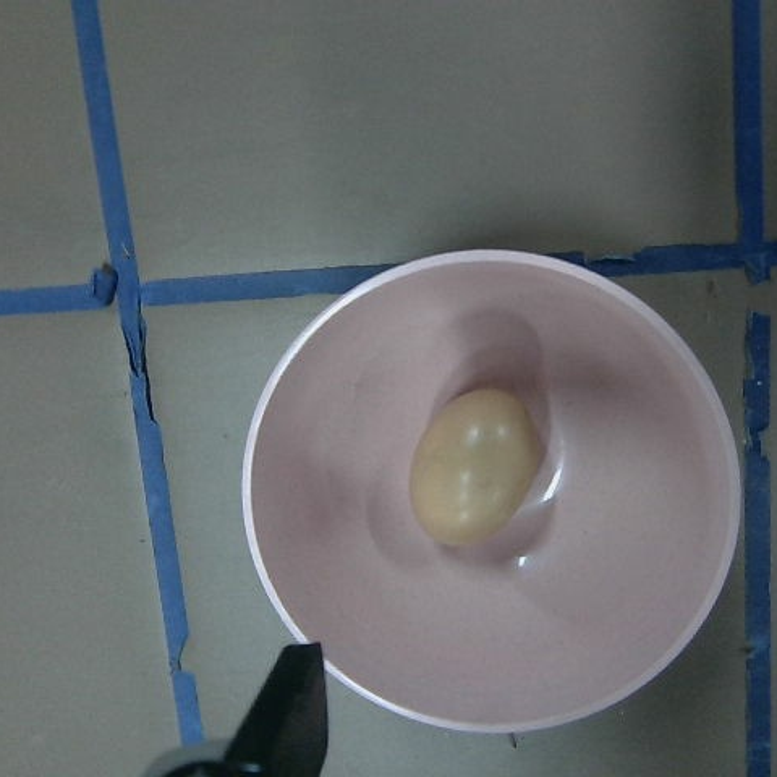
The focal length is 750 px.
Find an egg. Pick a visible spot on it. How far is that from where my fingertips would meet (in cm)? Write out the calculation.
Where the fingertips would meet: at (548, 659), depth ~ 16.0 cm
Egg: at (479, 452), depth ~ 26.1 cm
Ahead = object depth - fingertip depth = 26.1 - 16.0 = 10.1 cm
Right of the fingertips ~ -1.6 cm
Down from the fingertips ~ -3.6 cm
Total distance = sqrt(ahead**2 + right**2 + down**2) = sqrt(10.1**2 + (-1.6)**2 + (-3.6)**2) = 10.8 cm
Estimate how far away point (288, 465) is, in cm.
24.5
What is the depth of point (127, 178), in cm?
28.0
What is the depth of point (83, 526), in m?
0.305
